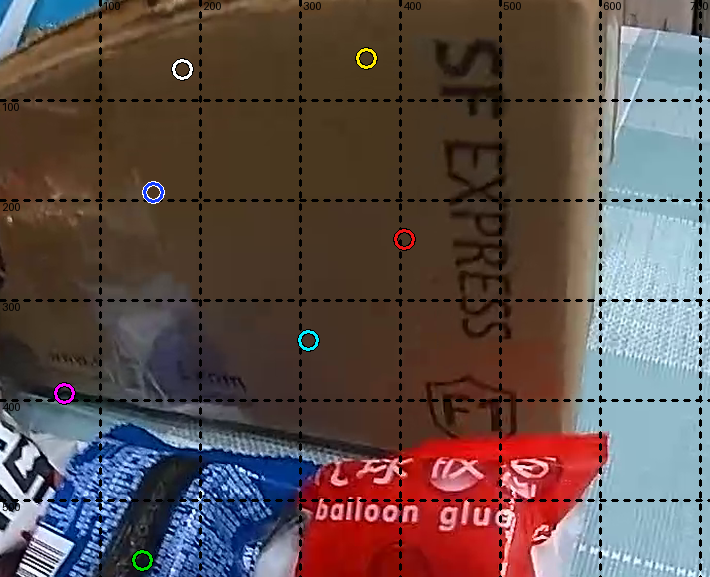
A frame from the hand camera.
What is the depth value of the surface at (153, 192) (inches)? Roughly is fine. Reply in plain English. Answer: Approximately 5 inches.
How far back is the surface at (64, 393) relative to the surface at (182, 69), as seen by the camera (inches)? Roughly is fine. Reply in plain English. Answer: 4 inches farther.
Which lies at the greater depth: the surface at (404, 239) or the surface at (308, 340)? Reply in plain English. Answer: Farther: the surface at (308, 340)
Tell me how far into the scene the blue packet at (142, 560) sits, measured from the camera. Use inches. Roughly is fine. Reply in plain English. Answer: I'd estimate 4 inches.
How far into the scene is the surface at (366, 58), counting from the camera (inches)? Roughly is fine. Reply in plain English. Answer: 3 inches from the camera.
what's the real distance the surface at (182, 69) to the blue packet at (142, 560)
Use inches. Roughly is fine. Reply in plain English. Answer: I get 3 inches.
